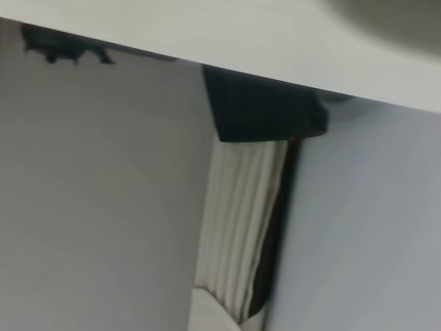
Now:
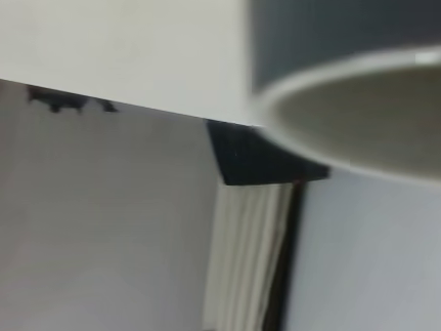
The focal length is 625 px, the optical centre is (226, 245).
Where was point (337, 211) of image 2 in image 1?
[331, 170]
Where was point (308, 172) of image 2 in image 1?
[306, 128]
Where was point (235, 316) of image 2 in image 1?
[227, 272]
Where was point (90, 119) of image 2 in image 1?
[87, 71]
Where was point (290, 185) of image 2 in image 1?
[285, 142]
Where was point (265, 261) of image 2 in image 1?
[258, 219]
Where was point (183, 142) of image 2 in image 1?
[180, 99]
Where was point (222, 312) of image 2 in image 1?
[214, 268]
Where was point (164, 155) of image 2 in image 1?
[160, 111]
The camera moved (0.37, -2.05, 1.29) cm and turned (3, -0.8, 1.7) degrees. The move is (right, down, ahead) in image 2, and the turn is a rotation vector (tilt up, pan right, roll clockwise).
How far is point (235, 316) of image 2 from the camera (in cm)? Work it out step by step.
Match in image 1: (227, 272)
Lens distortion: small
Without the rotation = (227, 272) rotated by (-3, 0.8, -1.7) degrees = (237, 305)
Disparity in y = 305 - 316 = -11 px
Pixels from centre = 305 - 245 = 60 px
Depth = (focal length * move down - pixels from centre * move ahead) / disparity = (625 * (-2.05) - 60 * 1.29) / (-11) = (-1281.25 - 77.4) / (-11) = -1358.65 / (-11) = 123.5 cm
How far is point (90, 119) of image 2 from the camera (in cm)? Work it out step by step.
Match in image 1: (87, 71)
Lens distortion: small
Without the rotation = (87, 71) rotated by (-3, 0.8, -1.7) degrees = (93, 110)
Disparity in y = 110 - 119 = -9 px, too small to triangulate
Depth by eye ≈ 139.4 cm
